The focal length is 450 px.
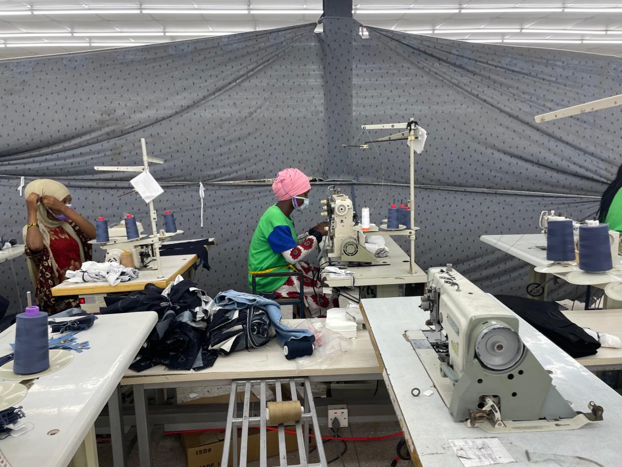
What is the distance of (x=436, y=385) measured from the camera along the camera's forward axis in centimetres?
143

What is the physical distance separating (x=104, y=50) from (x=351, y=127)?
2556 mm

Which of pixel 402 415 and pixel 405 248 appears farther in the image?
pixel 405 248

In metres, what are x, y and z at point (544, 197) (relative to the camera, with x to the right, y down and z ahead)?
(2.47, -0.38, 4.76)

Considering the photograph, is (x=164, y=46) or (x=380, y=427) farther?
(x=164, y=46)

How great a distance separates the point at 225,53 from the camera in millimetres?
4465

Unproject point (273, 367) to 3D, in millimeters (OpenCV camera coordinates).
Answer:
(-158, 562, 1886)

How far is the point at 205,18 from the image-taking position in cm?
724

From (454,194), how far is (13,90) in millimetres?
4488

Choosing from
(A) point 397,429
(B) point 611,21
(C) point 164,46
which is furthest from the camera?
(B) point 611,21

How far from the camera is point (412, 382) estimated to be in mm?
1479

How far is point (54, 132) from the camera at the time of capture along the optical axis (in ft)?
14.4

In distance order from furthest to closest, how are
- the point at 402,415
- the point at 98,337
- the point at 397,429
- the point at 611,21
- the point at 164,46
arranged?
the point at 611,21 → the point at 164,46 → the point at 397,429 → the point at 98,337 → the point at 402,415

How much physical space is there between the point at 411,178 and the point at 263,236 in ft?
4.13

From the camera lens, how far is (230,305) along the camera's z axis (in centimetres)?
214

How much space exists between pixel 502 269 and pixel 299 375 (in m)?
3.64

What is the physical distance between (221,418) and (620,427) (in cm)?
176

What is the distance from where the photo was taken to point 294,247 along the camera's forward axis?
3.48 m

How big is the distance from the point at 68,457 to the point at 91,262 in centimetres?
237

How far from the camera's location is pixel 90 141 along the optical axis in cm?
445

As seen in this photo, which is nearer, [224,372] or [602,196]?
[224,372]

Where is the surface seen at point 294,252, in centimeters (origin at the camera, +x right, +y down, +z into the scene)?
(-13, 15, 345)

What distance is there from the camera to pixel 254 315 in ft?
6.89
